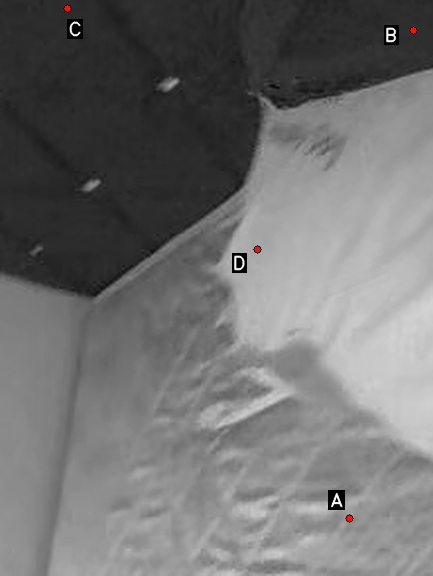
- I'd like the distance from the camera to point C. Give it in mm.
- around 851 mm
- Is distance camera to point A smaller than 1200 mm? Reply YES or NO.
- YES
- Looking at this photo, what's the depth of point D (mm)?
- around 709 mm
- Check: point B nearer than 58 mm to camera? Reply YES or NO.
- NO
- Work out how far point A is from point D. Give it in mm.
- around 260 mm
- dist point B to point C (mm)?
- around 813 mm
